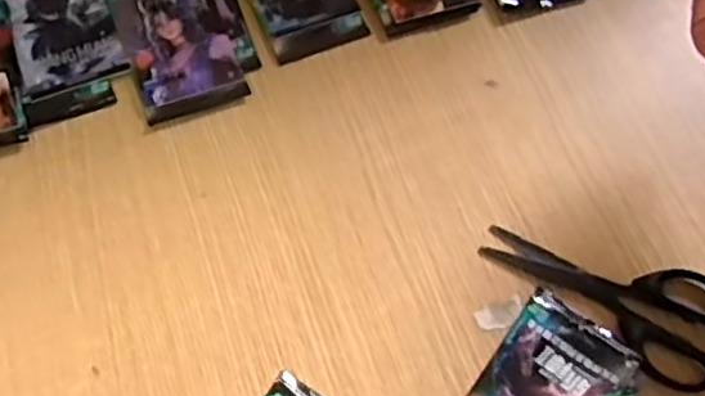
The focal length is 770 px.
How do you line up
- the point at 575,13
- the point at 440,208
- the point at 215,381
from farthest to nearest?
the point at 575,13, the point at 440,208, the point at 215,381

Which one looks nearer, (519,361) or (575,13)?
(519,361)

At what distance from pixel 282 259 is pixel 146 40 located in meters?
0.193

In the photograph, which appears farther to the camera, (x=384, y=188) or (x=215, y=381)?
(x=384, y=188)

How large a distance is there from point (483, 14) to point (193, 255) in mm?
280

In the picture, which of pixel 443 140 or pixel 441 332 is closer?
pixel 441 332

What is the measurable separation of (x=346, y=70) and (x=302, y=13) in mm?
57

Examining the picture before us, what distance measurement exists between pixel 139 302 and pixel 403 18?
27.5 cm

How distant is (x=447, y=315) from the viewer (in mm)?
475

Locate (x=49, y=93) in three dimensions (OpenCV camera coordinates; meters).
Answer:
(-0.208, -0.072, 0.528)

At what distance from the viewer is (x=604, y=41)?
1.883 feet

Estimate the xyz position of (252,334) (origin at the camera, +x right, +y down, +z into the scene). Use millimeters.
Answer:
(-60, 82, 465)

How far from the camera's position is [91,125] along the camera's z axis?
524 millimetres

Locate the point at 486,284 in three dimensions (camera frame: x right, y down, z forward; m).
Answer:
(0.084, 0.054, 0.485)

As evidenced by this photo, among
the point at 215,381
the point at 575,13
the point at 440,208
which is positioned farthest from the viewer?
the point at 575,13

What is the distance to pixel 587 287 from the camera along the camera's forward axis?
1.584ft

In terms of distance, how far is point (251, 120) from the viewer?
1.742 feet

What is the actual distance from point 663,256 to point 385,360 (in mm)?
195

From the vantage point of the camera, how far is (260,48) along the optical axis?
1.820 feet

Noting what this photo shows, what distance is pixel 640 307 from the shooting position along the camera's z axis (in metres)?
0.478

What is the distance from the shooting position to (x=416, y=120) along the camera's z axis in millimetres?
537

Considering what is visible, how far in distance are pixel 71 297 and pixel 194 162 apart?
11.6 cm

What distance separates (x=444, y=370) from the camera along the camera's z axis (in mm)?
461
